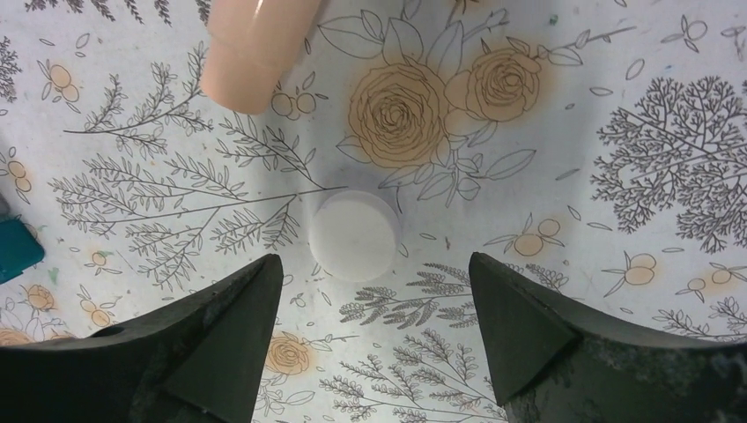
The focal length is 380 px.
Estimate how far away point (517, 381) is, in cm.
9.9
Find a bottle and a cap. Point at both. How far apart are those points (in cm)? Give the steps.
Bottle: at (257, 28), depth: about 12.1 cm
Cap: at (353, 233), depth: about 16.1 cm
Offset in the image plane: about 7.3 cm
Depth offset = 16.1 - 12.1 = 4.0 cm
Distance = sqrt(offset in the image plane^2 + depth offset^2) = sqrt(7.3^2 + 4.0^2) = 8.3 cm
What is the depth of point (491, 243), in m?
0.165
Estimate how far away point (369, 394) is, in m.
0.208
